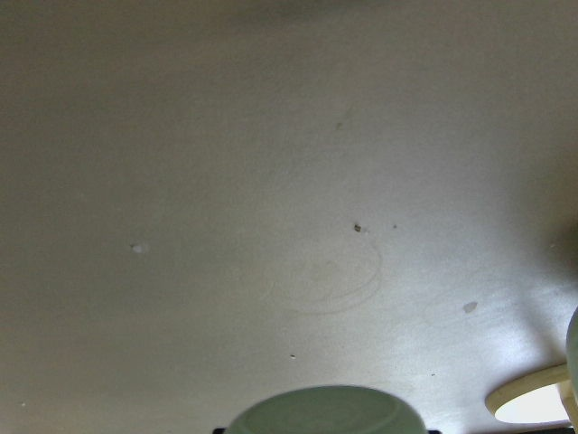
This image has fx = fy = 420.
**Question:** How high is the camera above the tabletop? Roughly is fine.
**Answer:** about 0.11 m

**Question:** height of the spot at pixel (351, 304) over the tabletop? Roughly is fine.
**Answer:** about 0.00 m

